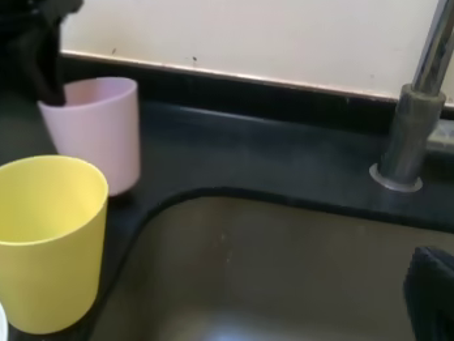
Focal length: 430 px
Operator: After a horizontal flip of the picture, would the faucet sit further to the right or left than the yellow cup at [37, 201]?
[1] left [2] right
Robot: [1]
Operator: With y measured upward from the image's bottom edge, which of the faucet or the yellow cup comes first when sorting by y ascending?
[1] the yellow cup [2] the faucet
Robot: [1]
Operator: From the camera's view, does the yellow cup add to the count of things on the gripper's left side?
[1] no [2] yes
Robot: [2]
